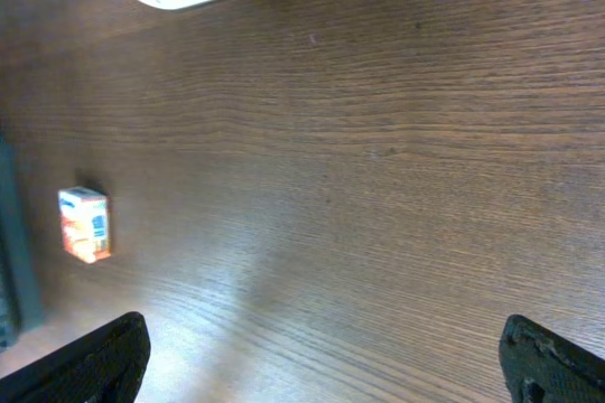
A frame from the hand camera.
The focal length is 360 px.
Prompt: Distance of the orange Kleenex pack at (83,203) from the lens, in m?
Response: 0.388

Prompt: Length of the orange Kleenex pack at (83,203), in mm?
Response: 85

